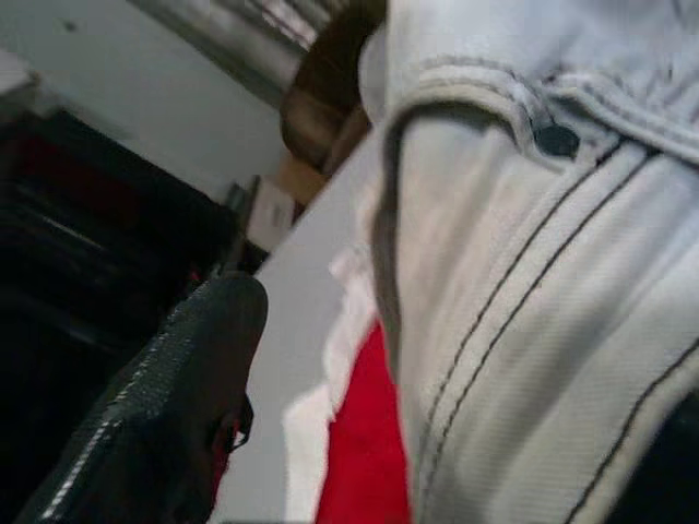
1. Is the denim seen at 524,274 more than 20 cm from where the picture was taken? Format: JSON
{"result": false}
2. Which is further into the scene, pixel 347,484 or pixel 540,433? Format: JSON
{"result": "pixel 347,484"}
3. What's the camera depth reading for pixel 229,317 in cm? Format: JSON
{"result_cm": 8.3}
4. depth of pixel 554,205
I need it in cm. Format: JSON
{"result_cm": 7.2}
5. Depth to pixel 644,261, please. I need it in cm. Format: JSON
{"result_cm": 6.5}
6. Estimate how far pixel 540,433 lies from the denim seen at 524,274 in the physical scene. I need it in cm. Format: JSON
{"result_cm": 2.4}
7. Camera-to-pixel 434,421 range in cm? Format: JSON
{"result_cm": 7.4}
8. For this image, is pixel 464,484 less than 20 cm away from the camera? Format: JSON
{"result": true}
